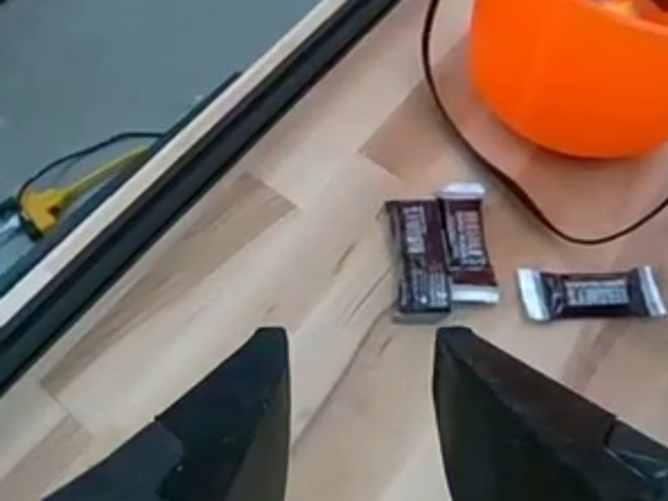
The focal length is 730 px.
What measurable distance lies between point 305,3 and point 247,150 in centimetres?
131.6

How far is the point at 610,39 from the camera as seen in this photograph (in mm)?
355

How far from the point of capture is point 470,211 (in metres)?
0.44

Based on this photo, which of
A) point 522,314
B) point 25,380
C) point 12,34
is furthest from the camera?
point 12,34

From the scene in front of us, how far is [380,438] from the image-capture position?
14.97 inches

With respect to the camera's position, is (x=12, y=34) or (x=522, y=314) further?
(x=12, y=34)

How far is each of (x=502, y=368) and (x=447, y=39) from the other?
17.62 inches

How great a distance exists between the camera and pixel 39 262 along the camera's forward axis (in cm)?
41.1

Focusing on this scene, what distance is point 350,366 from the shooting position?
15.62 inches

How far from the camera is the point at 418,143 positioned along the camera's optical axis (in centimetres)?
46.7

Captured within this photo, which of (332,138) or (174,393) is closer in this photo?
(174,393)

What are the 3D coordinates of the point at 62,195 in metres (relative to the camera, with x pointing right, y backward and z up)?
(-0.523, -1.376, 0.106)

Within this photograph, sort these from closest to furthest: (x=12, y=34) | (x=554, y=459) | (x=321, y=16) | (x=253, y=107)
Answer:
(x=554, y=459) → (x=253, y=107) → (x=321, y=16) → (x=12, y=34)

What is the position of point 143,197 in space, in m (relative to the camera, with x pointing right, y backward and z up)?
(-0.111, -0.420, 0.031)

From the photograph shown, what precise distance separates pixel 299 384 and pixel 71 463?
0.12 m

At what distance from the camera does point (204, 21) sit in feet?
5.36

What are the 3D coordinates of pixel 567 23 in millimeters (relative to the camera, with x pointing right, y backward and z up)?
(114, -361, 111)

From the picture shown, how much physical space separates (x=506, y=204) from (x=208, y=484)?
1.340ft

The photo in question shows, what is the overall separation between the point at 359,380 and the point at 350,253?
75 millimetres

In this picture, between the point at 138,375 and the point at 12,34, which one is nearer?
the point at 138,375

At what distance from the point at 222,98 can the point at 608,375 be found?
28.0cm

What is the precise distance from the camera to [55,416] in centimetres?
37.3

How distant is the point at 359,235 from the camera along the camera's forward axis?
433 millimetres
